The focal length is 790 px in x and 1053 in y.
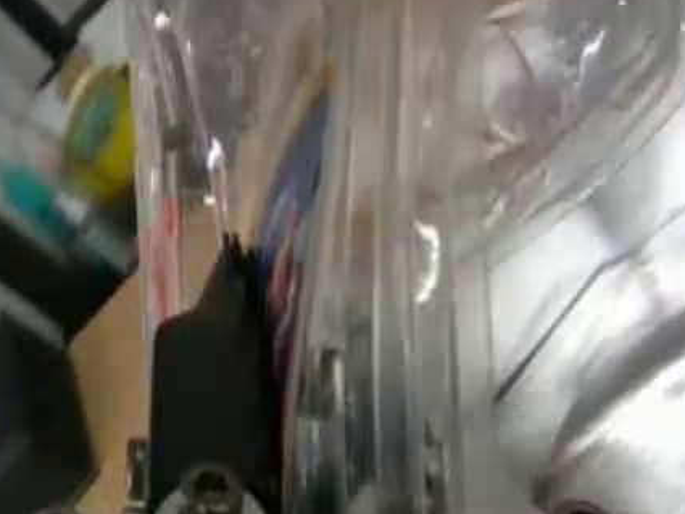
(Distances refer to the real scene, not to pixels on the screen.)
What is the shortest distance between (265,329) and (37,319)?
85.2cm

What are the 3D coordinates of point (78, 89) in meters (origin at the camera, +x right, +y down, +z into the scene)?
(-0.378, -0.181, 1.074)

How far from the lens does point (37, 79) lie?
129.3 cm

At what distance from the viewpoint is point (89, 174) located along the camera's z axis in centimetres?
100.4

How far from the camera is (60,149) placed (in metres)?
1.055

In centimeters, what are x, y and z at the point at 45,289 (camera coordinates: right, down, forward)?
(-35.6, 2.8, 89.1)

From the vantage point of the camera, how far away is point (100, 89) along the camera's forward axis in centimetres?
101.1

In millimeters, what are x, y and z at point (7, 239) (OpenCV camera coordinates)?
(-386, -17, 848)

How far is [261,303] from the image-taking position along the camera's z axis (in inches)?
4.96

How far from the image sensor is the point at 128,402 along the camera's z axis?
0.699 metres

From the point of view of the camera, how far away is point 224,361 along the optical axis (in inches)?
4.61

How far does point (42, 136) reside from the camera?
3.682 ft

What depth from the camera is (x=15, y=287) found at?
0.879m
